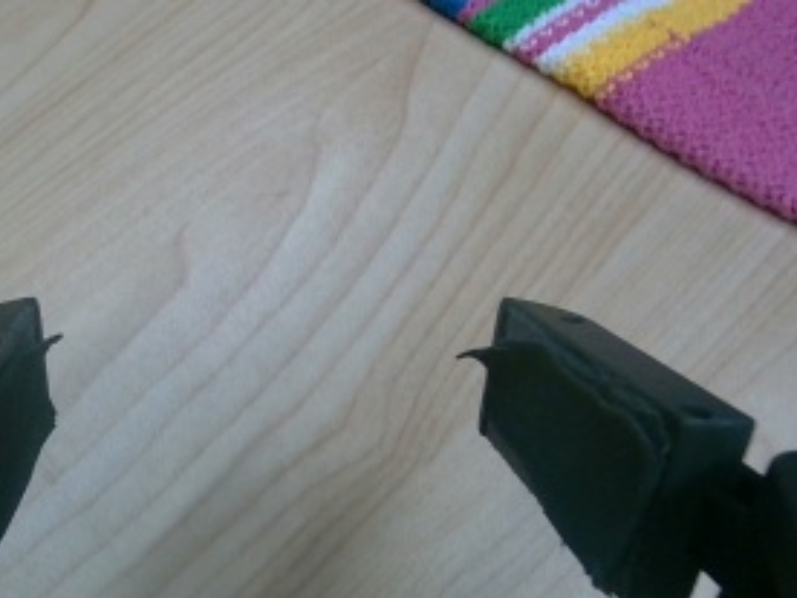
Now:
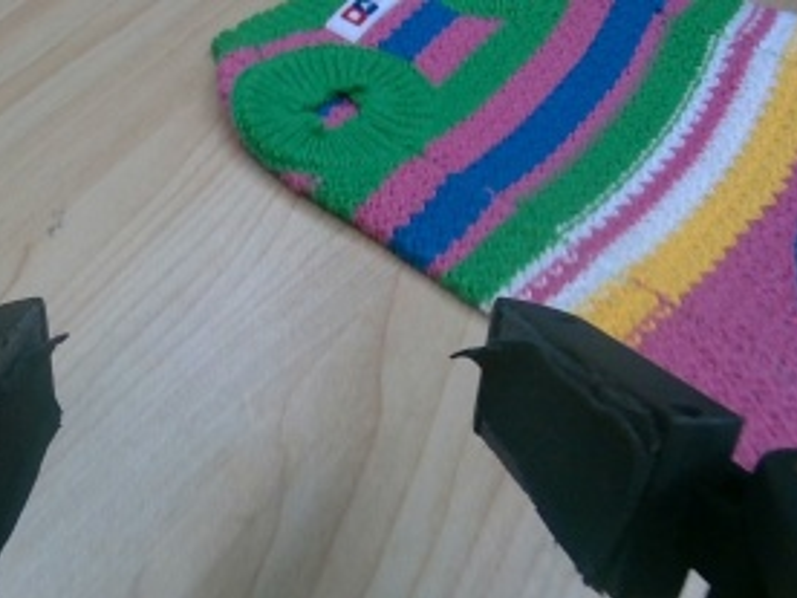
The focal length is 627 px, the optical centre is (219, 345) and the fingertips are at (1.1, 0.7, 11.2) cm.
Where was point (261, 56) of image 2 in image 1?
out of view
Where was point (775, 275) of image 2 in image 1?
[782, 25]
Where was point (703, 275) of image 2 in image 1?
[714, 23]
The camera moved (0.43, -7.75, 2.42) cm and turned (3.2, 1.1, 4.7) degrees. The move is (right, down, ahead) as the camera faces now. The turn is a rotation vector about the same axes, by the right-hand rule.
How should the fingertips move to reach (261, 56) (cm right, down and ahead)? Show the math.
Same point in image 1: out of view, so can't triangulate
Estimated depth ≈ 21.8 cm
Right of the camera = (x - centre x) × depth / focal length = (261 - 219) × 21.8 / 627 = 1.5 cm
Down from the camera = (y - centre y) × depth / focal length = (56 - 345) × 21.8 / 627 = -10.0 cm
From the fingertips = (right, down, depth) - fingertips = (1.5, -10.0, 21.8) - (1.1, 0.7, 11.2) = (0.4, -10.7, 10.6) cm
Is that point where the fingertips would close? no
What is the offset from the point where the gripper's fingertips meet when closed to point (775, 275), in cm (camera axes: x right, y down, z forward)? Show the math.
Same point in image 1: (782, 25)
Lens distortion: small
Corrected for the turn = (782, 25) rotated by (-3.2, -1.1, -4.7) degrees = (720, 31)
Shift in y = 31 - 275 = -244 px
Pixels from centre = 31 - 345 = -314 px
Depth = (focal length × move down - pixels from centre × move ahead) / shift = (627 × (-7.75) - (-314) × 2.42) / (-244) = (-4859.25 - (-759.88)) / (-244) = -4099.37 / (-244) = 16.8 cm
Right of the camera ≈ 15.1 cm
Down from the camera ≈ -1.9 cm
From the fingertips = (right, down, depth) - fingertips = (15.1, -1.9, 16.8) - (1.1, 0.7, 11.2) = (14.0, -2.6, 5.6) cm
Is that point where the fingertips would close? no
